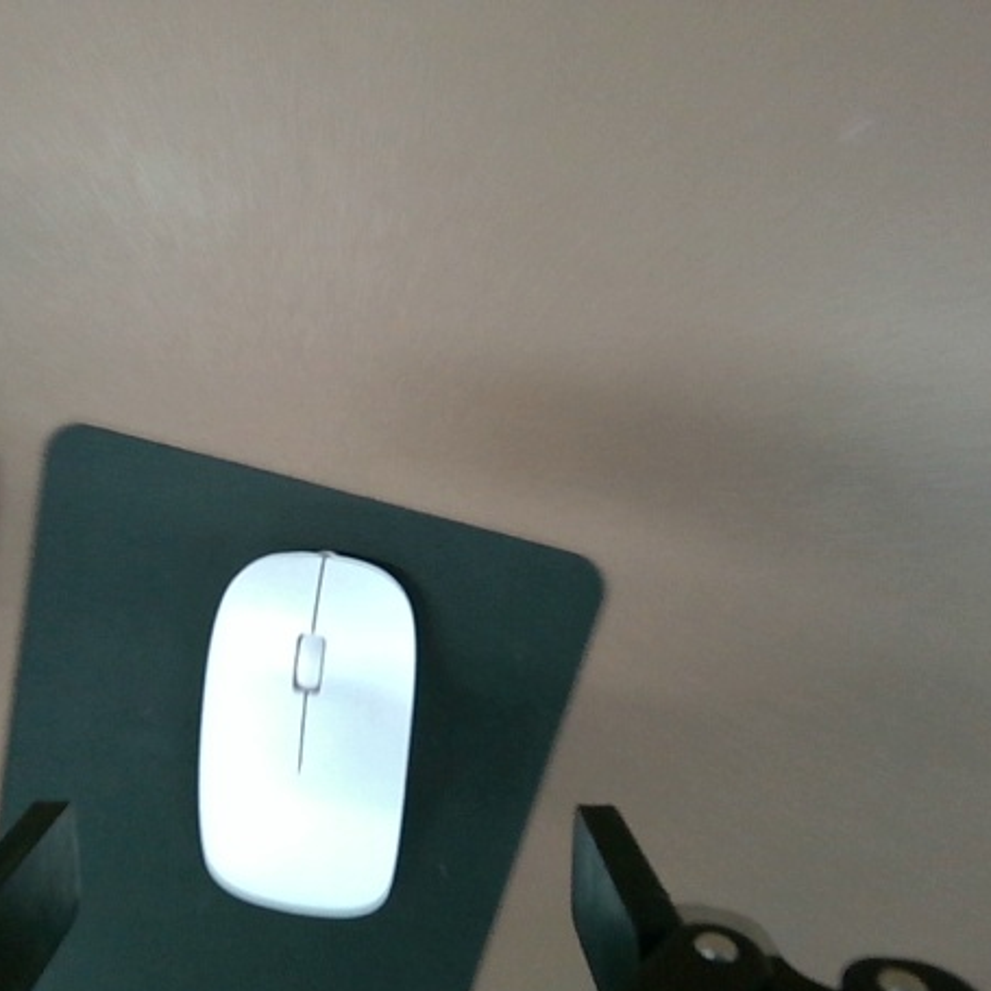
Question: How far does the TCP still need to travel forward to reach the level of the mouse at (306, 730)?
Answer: About 6.2 centimetres

